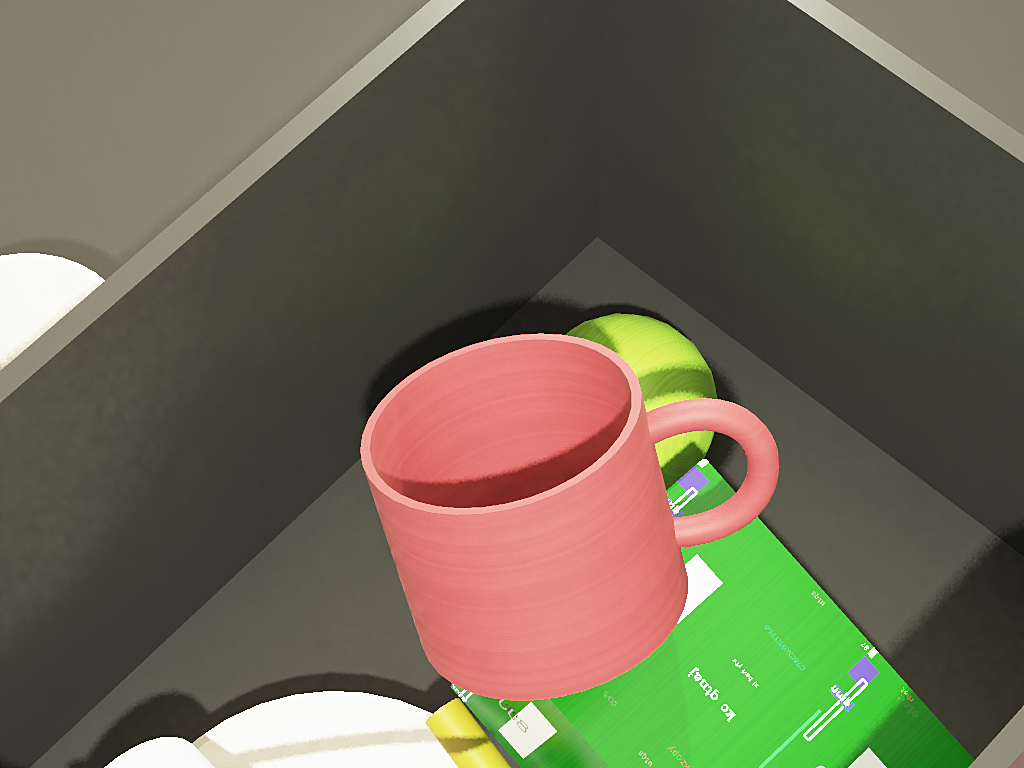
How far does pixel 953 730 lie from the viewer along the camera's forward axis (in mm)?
1021

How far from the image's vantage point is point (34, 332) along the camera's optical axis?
41.19 inches

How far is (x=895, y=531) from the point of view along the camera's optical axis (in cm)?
106.2

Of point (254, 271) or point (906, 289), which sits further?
point (906, 289)

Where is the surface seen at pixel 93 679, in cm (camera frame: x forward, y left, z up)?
(101.4, 14.9, -10.5)

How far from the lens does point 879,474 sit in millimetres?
1075

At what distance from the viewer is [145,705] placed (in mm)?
1029

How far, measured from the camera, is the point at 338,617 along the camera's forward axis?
104.7cm

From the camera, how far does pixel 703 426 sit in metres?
0.872

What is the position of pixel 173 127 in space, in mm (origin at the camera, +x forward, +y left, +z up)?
(1164, 139, 105)

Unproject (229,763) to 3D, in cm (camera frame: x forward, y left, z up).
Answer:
(98.6, 9.8, -13.2)

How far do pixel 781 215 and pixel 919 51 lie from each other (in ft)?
0.648

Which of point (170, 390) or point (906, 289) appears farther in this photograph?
point (906, 289)

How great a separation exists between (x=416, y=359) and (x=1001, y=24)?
30.4 centimetres

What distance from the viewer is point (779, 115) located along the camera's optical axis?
96.8 centimetres

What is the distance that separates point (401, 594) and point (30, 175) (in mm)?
246

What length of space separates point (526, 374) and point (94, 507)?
5.88 inches

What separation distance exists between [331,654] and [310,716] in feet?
0.177

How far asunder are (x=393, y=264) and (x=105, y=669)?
0.586 ft

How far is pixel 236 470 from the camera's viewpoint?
3.283 ft
